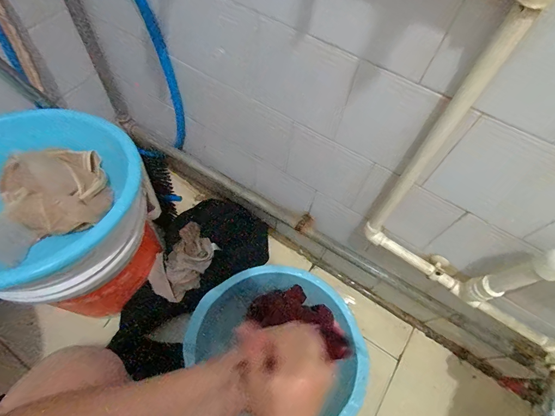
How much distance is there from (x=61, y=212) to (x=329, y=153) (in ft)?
1.547

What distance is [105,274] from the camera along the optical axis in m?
0.553

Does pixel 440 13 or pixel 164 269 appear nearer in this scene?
pixel 440 13

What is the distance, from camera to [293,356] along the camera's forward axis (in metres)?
0.289

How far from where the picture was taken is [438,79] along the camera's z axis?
361 mm

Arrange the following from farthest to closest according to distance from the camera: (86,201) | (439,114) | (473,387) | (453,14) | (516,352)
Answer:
(473,387) → (516,352) → (86,201) → (439,114) → (453,14)

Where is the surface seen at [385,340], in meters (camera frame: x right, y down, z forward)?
(0.277, 0.341, 0.834)

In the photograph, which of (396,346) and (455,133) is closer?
(455,133)

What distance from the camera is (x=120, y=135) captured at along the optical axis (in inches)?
26.63

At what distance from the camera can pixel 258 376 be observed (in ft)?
0.956

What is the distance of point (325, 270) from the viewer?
3.063 feet

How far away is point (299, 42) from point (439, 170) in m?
0.257

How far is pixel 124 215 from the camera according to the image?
52.7 cm

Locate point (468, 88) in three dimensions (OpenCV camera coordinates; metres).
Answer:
(0.194, -0.121, 0.332)

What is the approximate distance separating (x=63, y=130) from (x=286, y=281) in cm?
54.5

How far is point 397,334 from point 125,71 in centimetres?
93.7

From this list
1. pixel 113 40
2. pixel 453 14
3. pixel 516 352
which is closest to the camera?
pixel 453 14

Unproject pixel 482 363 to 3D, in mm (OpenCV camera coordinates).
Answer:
(493, 375, 788)

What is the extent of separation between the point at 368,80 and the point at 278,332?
0.324 m

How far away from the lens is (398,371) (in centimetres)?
79.9

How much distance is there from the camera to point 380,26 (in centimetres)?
36.1

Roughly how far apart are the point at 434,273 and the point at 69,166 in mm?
688
